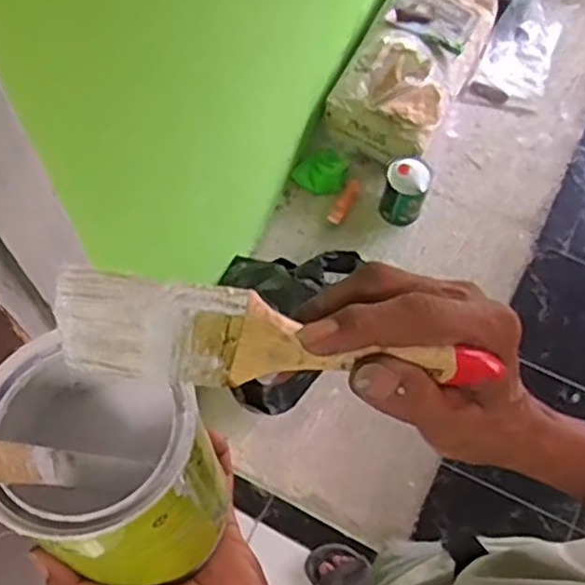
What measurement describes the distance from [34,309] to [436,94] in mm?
1296

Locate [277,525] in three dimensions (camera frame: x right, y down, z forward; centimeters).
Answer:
(-3.3, 48.6, 140.5)

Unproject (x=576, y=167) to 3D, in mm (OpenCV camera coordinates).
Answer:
(678, -291, 1792)

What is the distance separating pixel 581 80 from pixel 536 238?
50.8 centimetres

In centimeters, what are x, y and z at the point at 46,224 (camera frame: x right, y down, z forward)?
(-20.3, -5.4, 57.2)

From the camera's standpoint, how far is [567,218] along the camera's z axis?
1.730 metres

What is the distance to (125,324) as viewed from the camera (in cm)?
26.5

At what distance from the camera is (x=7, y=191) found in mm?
505

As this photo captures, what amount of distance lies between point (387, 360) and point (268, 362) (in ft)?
0.158

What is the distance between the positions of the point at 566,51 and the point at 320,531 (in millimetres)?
1411

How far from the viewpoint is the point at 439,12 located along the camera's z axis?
1830 millimetres

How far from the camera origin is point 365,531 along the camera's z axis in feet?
4.806

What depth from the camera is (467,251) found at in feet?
5.525

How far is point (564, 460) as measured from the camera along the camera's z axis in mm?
345

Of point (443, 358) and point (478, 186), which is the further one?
point (478, 186)

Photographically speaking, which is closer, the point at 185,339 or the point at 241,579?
the point at 185,339

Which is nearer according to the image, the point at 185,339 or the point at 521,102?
the point at 185,339

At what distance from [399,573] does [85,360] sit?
1.337 feet

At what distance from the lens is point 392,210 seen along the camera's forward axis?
172.4 cm

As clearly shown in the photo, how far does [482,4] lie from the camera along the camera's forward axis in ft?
6.095

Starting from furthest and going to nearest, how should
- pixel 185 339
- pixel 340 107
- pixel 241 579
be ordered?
pixel 340 107 > pixel 241 579 > pixel 185 339

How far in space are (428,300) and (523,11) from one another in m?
1.920

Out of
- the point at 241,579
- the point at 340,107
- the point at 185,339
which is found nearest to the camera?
the point at 185,339
